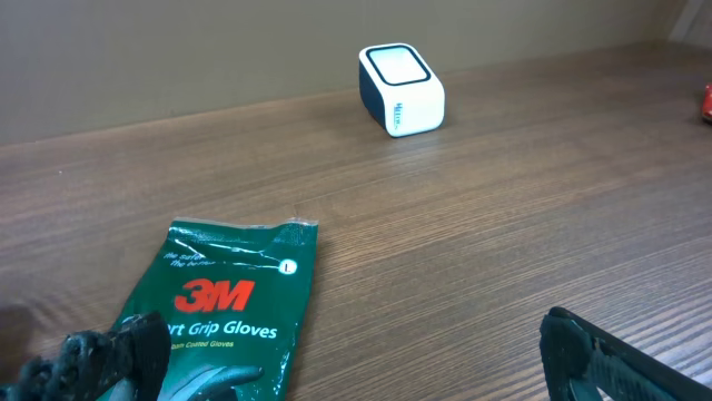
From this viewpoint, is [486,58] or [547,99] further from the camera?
[486,58]

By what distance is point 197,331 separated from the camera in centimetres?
24.3

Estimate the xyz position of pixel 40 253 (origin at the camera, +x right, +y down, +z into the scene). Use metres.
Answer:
(-0.293, 0.048, 0.330)

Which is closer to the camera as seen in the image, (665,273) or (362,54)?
(665,273)

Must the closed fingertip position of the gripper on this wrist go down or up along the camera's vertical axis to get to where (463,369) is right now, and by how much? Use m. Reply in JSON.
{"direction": "down", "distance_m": 0.078}

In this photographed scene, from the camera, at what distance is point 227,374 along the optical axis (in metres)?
0.218

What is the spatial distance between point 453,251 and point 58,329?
318 millimetres

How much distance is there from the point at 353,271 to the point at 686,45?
97.1 centimetres

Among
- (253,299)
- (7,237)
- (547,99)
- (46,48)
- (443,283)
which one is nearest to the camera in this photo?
(253,299)

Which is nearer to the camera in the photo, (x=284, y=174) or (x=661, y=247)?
(x=661, y=247)

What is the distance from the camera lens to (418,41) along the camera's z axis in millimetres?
626

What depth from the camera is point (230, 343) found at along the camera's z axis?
235 millimetres

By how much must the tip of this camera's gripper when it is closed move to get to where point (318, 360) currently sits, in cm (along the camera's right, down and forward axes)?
(-2.6, 7.5, 15.0)

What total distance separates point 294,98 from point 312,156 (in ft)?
0.613

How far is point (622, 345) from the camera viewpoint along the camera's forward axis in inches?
2.85

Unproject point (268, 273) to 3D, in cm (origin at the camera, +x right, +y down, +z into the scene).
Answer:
(-7.0, 5.7, 28.5)

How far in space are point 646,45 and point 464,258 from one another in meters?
0.836

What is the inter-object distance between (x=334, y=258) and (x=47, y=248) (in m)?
0.270

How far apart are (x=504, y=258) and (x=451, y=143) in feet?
0.667

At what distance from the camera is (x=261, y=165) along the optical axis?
43.8 cm

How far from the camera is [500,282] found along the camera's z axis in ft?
0.966

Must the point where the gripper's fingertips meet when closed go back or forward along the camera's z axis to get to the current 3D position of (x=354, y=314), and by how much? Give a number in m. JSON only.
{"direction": "forward", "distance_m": 0.178}

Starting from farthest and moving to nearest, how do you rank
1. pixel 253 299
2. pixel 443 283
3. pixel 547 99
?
pixel 547 99 > pixel 443 283 > pixel 253 299

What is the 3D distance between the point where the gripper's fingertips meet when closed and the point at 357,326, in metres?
0.179

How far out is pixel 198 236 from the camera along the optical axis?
0.316 metres

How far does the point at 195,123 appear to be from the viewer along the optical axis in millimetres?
531

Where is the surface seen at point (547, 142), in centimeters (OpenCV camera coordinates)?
(25.0, -7.8, 47.2)
